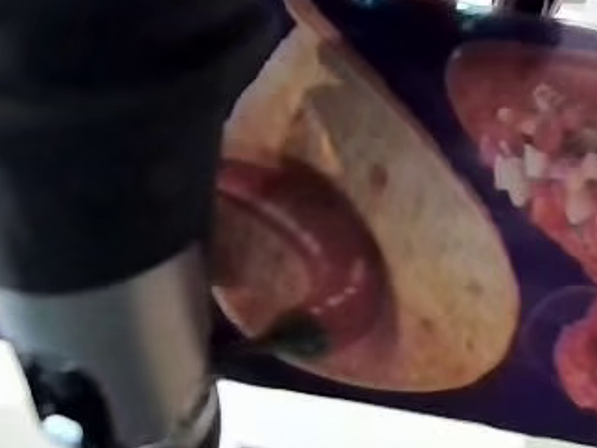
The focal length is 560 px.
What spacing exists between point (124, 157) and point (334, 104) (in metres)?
0.04

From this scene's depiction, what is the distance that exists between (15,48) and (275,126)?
0.137 feet

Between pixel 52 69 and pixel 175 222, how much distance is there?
0.02 m

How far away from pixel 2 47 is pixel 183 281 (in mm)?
34

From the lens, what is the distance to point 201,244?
7.1 centimetres

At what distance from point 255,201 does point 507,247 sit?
39mm

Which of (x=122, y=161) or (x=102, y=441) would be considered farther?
(x=102, y=441)

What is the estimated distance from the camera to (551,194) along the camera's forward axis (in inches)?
3.22

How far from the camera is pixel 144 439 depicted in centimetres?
8.0

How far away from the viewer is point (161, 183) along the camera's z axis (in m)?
0.06

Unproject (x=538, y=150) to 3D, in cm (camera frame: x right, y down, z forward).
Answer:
(3.6, -1.1, 8.1)

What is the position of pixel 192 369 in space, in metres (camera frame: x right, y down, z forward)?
(-0.014, 0.019, 0.078)

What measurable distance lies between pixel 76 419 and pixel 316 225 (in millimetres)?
41

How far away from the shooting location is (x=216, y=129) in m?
0.06

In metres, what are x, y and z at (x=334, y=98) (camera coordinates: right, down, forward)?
(0.006, -0.019, 0.084)

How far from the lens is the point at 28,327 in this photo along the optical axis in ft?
0.23

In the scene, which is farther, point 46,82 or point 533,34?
point 533,34

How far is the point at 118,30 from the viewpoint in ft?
0.16

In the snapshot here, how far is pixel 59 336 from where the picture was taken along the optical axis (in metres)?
0.07

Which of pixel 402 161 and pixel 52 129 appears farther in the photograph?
pixel 402 161

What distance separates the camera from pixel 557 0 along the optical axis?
120 millimetres
